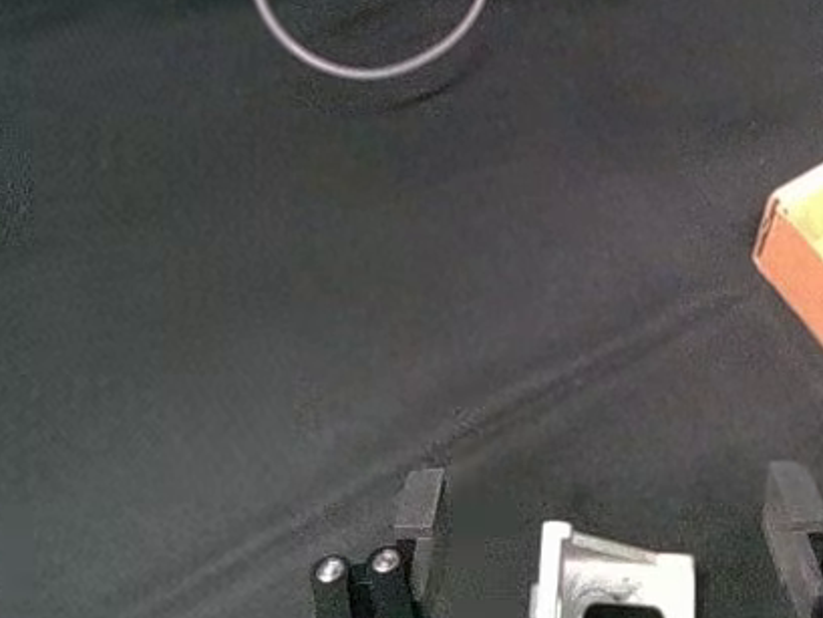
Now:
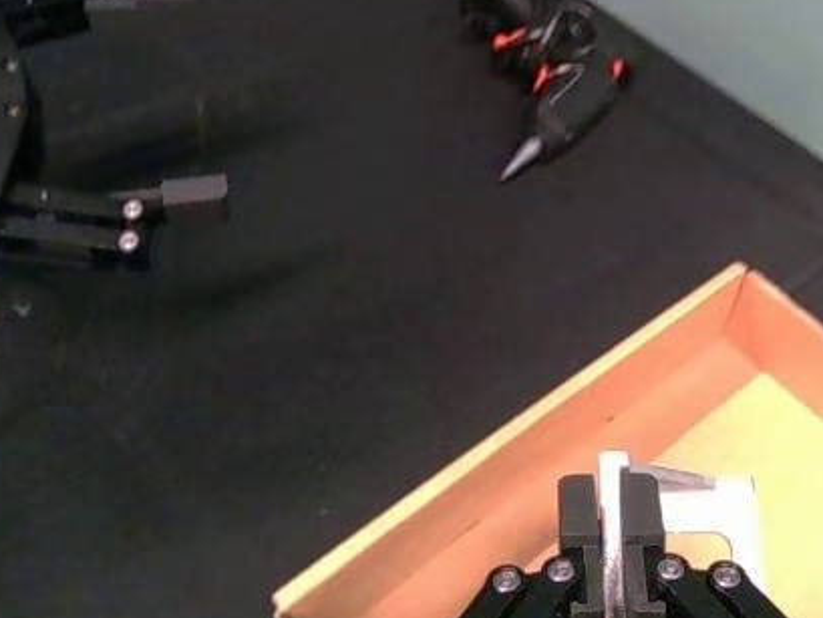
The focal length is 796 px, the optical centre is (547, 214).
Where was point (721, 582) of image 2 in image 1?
on the gripper
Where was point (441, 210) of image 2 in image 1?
out of view
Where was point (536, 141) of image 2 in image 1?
out of view
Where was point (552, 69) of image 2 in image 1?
out of view
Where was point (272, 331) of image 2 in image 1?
[690, 9]
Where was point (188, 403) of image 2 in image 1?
[625, 62]
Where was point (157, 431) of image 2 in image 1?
[604, 82]
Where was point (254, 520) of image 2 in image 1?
[701, 160]
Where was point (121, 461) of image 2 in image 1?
[577, 103]
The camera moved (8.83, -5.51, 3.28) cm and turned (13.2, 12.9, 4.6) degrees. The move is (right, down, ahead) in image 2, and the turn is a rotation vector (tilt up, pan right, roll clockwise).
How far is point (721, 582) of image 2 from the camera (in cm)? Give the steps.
Same point in image 1: it moves with the camera, so can't triangulate
Depth by eye ~ 13.1 cm
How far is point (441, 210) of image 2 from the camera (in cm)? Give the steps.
Same point in image 1: out of view, so can't triangulate
Depth by eye ~ 37.0 cm
